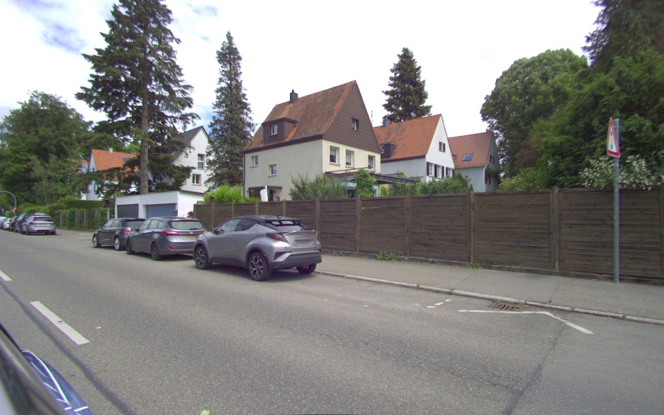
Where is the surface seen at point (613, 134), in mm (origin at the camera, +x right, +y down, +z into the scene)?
(6456, -1567, 7779)

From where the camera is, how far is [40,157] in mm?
66614

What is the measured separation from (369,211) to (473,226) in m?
3.37

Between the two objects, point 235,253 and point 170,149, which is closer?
point 235,253

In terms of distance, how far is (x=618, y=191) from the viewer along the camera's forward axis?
7155mm

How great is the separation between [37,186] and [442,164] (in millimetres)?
69617

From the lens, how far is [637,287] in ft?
21.6

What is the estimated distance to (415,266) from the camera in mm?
9508

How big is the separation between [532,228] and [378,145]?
22.0 m

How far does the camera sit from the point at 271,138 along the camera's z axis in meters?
28.0

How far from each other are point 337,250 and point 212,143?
93.1 feet

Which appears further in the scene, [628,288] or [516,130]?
[516,130]

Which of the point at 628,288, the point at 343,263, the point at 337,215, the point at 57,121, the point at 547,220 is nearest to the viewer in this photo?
the point at 628,288

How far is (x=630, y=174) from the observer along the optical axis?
7037mm

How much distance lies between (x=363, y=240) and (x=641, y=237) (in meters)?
6.81

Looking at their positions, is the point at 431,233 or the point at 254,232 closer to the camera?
the point at 254,232

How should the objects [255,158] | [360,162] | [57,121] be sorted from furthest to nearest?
[57,121], [255,158], [360,162]

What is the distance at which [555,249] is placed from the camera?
7834 mm

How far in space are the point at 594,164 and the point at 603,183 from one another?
85cm

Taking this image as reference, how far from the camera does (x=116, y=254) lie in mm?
14287

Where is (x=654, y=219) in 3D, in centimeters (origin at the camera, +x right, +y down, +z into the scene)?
(645, 26, 679)

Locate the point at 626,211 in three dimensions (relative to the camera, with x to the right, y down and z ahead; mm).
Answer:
(6115, 109, 7049)

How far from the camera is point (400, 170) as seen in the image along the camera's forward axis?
35.7 metres
